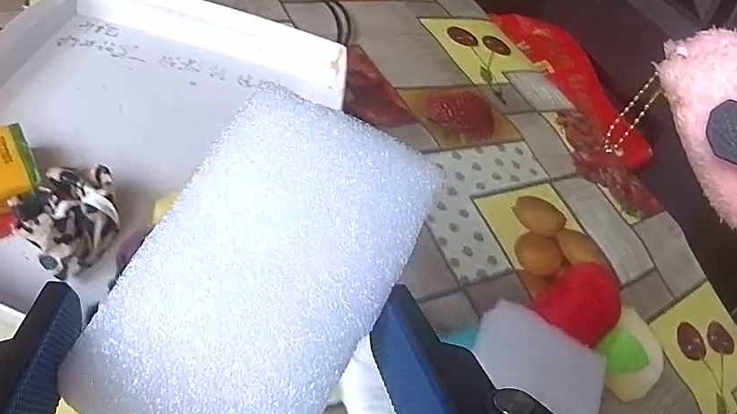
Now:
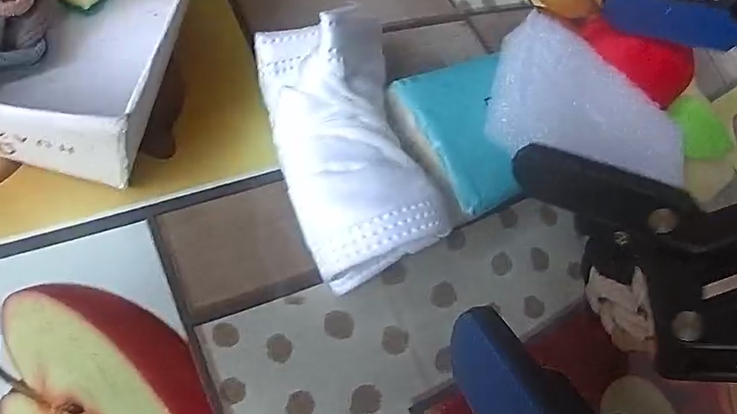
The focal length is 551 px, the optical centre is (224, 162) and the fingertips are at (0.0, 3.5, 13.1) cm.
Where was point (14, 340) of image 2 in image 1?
out of view
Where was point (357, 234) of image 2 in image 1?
out of view
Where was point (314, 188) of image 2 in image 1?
out of view
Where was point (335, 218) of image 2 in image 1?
out of view
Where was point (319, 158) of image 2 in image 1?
[366, 398]
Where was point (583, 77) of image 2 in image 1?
[531, 339]
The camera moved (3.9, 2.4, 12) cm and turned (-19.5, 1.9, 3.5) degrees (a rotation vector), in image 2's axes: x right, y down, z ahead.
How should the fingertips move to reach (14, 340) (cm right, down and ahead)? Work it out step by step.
Same point in image 1: out of view, so can't triangulate
Depth by eye: about 14.0 cm
Right of the camera: about -5.9 cm
Down from the camera: about 5.0 cm
From the fingertips = (right, down, depth) - fingertips = (-5.9, 5.0, 14.0) - (0.0, 3.5, 13.1) = (-5.9, 1.5, 0.9) cm
Between the fingers? no
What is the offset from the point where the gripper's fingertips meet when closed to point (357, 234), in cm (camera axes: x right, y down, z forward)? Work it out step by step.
Same point in image 1: out of view, so can't triangulate
Depth by eye: about 13.8 cm
Right of the camera = (x - centre x) * depth / focal length = (357 - 224) * 13.8 / 551 = 3.3 cm
Down from the camera = (y - centre y) * depth / focal length = (234 - 162) * 13.8 / 551 = 1.8 cm
From the fingertips = (right, down, depth) - fingertips = (3.3, 1.8, 13.8) - (0.0, 3.5, 13.1) = (3.3, -1.7, 0.7) cm
Between the fingers? maybe
